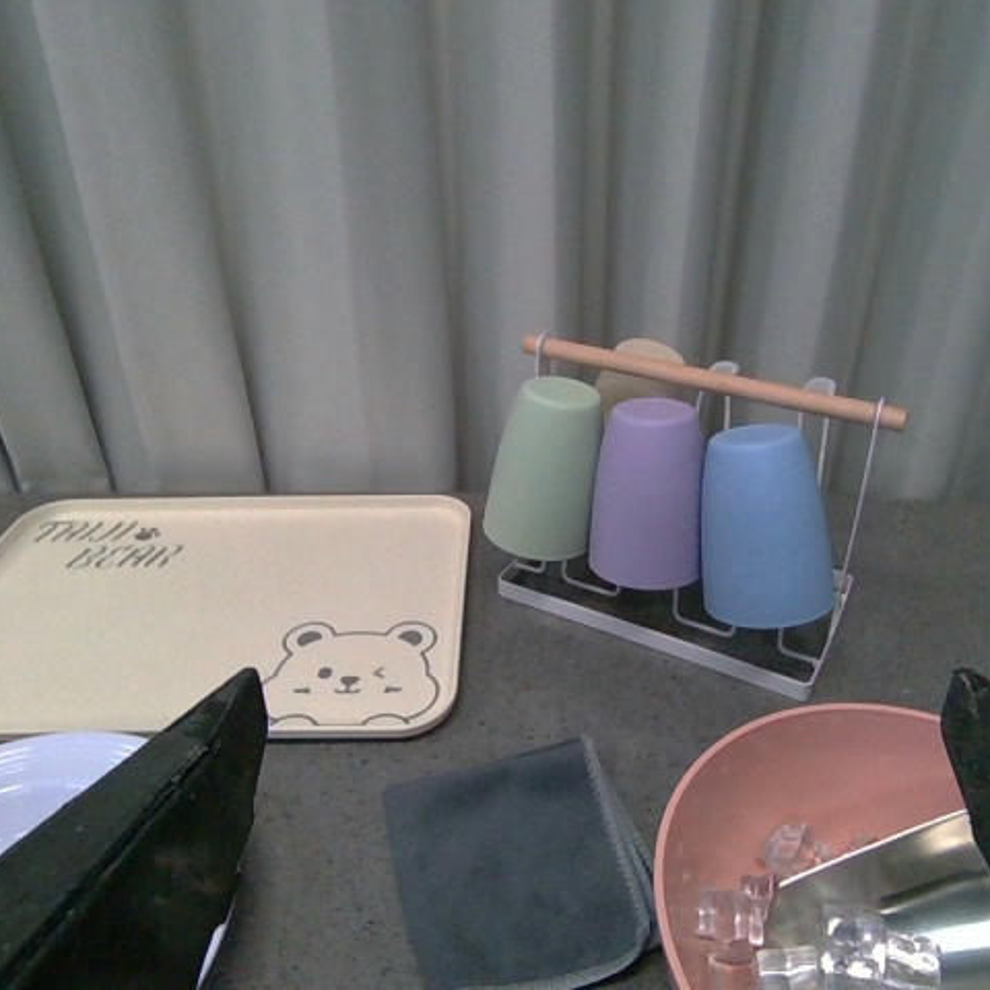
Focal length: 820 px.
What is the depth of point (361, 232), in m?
0.626
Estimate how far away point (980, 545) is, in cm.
67.8
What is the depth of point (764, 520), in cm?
47.3
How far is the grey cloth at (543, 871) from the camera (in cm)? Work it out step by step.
Real size ≈ 12.3 cm
Endpoints: (403, 907), (643, 846)
Size in the image = √((643 − 403)² + (907 − 846)²) = 248 px
Depth = focal length × real size ÷ size in the image = 820 × 12.3 ÷ 248 = 40.7 cm
